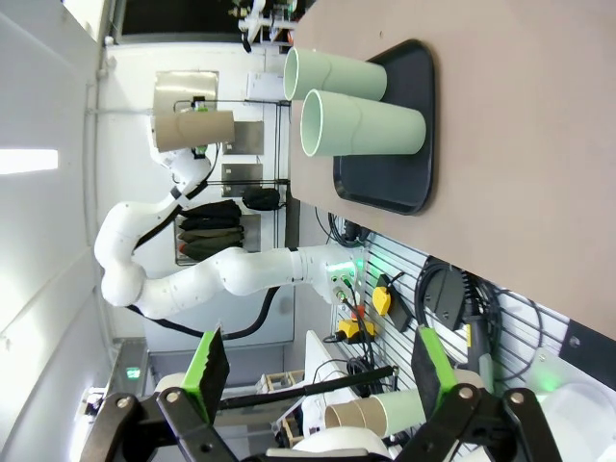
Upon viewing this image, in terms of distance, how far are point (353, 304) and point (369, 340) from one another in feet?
0.37

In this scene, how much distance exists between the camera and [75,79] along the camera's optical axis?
2.90 metres

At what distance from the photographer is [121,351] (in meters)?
4.26

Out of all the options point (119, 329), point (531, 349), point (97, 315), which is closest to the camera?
point (531, 349)

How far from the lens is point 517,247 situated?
0.32 meters

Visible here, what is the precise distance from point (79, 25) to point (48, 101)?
1119mm

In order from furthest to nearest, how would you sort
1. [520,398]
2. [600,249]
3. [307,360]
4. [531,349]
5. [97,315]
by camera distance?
1. [97,315]
2. [307,360]
3. [531,349]
4. [600,249]
5. [520,398]

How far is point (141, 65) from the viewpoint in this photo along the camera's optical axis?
3653mm

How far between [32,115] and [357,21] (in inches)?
111.86

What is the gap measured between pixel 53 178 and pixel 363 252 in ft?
10.19

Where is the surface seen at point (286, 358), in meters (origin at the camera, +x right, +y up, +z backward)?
(-0.332, -1.731, -4.899)

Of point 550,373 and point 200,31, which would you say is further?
point 200,31

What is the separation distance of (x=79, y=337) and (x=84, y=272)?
2.415 ft

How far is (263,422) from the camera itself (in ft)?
10.54

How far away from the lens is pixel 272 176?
14.502 feet

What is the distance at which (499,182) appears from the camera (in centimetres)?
33.8

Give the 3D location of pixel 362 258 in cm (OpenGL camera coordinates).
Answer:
(14.9, -5.2, -97.1)

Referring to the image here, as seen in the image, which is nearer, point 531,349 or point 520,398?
point 520,398

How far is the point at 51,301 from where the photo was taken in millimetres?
2418

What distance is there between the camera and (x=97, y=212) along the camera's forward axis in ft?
12.66

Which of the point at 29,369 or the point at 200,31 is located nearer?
the point at 29,369

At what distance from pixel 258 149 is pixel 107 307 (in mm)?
2931

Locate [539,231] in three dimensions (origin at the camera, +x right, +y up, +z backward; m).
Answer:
(0.224, 0.008, -0.289)
